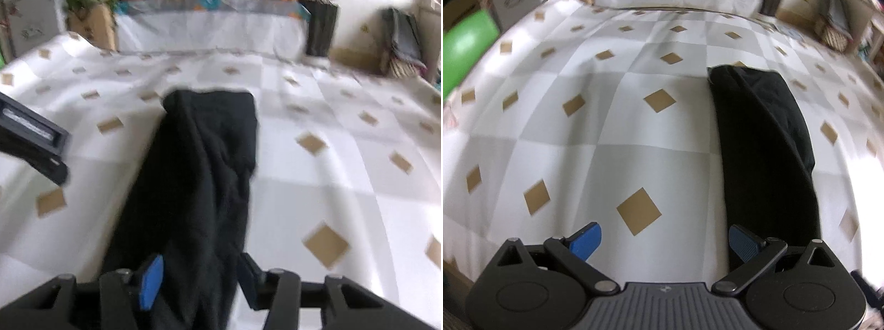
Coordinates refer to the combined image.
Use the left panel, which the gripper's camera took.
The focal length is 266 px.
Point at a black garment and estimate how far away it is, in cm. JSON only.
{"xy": [202, 173], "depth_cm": 27.0}
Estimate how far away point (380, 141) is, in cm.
41.1
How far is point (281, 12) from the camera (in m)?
1.262
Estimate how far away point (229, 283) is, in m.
0.222
